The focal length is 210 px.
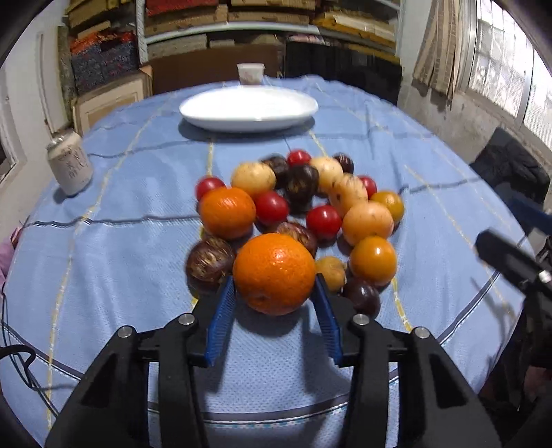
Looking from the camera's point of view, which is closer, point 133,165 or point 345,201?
point 345,201

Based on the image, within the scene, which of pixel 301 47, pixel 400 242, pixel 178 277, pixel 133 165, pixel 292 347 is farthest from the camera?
pixel 301 47

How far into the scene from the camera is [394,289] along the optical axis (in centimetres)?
14.2

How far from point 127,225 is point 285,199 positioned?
163 millimetres

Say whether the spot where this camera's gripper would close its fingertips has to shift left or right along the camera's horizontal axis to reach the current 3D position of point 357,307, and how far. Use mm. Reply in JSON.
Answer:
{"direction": "right", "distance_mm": 52}

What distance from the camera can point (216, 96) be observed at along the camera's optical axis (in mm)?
392

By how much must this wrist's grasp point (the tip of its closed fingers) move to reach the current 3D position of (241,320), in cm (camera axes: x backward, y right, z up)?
(0.0, -2.1, -2.7)

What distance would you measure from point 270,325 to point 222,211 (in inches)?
3.41

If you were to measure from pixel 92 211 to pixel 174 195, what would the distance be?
11.6cm

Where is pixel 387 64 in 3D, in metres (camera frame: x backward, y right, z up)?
(-1.082, 0.880, 1.253)

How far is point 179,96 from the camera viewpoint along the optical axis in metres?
0.502

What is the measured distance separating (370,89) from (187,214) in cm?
168.8

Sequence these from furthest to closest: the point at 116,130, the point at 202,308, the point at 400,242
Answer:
the point at 116,130
the point at 400,242
the point at 202,308

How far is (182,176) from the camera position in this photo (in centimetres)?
23.3

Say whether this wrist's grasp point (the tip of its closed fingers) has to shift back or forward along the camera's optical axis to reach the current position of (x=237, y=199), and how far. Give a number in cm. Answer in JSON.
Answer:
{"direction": "forward", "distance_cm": 2.9}

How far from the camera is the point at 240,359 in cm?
11.2

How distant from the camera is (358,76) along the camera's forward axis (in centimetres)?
115.7

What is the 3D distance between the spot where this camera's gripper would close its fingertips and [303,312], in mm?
32

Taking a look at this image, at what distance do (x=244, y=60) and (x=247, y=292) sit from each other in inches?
56.91

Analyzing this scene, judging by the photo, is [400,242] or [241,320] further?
[400,242]

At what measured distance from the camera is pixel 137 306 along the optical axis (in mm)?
128

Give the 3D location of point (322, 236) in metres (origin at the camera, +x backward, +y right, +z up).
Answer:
(-0.167, 0.039, -0.007)

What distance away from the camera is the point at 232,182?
188 millimetres

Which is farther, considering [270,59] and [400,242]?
[270,59]

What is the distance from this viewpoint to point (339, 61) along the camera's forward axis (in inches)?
41.94

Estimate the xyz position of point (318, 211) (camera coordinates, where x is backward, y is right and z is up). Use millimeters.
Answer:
(-167, 37, 13)

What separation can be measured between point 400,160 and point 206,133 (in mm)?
323
